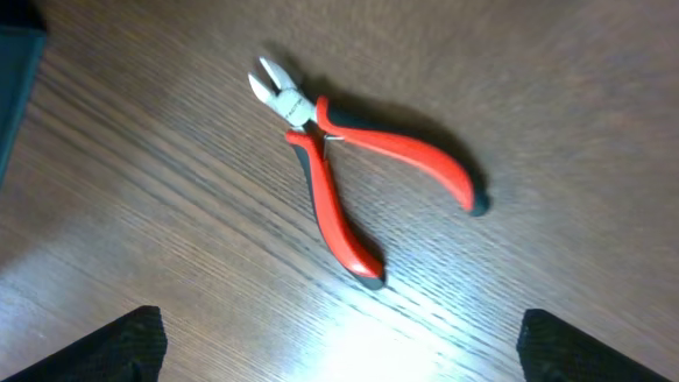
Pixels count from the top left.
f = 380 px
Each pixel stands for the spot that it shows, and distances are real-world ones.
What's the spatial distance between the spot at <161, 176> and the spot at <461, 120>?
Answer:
14.1 cm
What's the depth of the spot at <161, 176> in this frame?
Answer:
18.2 cm
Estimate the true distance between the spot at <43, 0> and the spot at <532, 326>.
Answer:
21.9 cm
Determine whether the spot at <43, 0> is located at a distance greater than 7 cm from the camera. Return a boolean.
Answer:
True
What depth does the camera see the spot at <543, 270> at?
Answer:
17.3 cm
